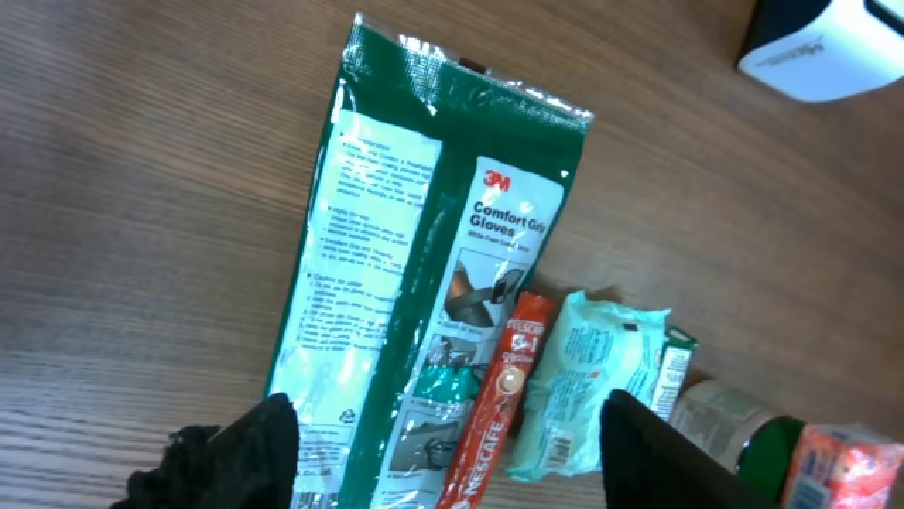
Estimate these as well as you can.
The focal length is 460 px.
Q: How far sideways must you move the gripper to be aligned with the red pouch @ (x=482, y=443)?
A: right 17mm
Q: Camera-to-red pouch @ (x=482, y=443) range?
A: 264mm
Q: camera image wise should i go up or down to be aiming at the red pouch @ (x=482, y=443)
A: down
